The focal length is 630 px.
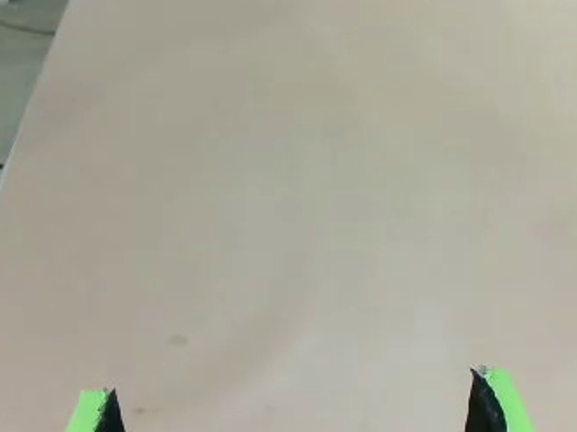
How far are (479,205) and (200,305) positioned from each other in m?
0.232

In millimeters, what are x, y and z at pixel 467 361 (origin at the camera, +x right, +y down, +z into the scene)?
(128, 103, 431)

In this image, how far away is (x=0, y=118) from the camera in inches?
70.81

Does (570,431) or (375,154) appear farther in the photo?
(375,154)

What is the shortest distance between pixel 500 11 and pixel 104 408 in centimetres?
58.5

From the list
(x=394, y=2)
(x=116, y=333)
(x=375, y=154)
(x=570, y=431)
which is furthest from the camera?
(x=394, y=2)

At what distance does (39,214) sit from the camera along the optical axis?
517 mm

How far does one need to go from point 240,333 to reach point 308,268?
0.232ft

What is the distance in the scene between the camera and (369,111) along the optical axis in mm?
541

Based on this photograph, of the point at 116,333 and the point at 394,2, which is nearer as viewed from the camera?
the point at 116,333

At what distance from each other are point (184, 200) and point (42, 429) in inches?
8.45

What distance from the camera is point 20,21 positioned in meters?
2.017

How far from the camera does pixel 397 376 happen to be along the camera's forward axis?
430mm

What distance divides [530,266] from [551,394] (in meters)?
0.100

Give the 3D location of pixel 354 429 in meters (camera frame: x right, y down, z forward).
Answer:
(0.046, 0.145, 0.415)

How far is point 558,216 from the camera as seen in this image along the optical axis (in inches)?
18.86

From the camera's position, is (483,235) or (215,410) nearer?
(215,410)

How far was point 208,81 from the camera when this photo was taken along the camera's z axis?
571 mm

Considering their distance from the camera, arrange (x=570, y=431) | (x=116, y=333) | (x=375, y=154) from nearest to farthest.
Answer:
(x=570, y=431) < (x=116, y=333) < (x=375, y=154)

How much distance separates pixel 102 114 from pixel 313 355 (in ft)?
0.975

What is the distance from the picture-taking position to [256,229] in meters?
0.494

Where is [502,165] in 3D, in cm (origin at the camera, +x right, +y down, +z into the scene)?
(17.8, -4.2, 50.5)

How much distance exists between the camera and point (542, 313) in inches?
17.42
